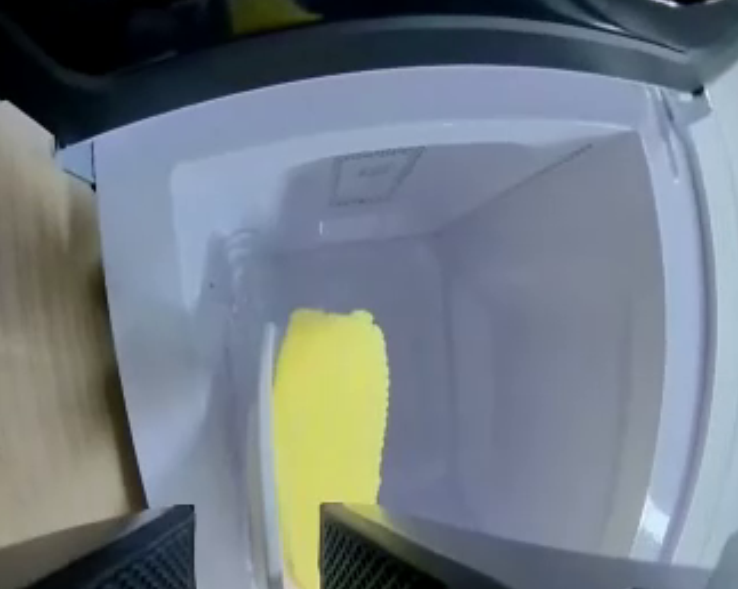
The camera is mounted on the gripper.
Query: Is pixel [391, 126] less than 4.2cm out from the lens?
[A] Yes
[B] No
Result: B
Query: farther from camera: pixel [241, 65] or pixel [209, 444]?
[A] pixel [209, 444]
[B] pixel [241, 65]
Result: A
Query: Which is closer to where the photo was taken from, pixel [430, 428] or pixel [170, 300]?
[A] pixel [430, 428]
[B] pixel [170, 300]
Result: B
Query: How far does pixel [323, 90] lie from the point of view of this shot?
[A] 4.5cm
[B] 9.0cm
Result: B
Query: What is the distance between the camera and pixel [412, 97]?
[A] 9.8cm
[B] 6.8cm
Result: A
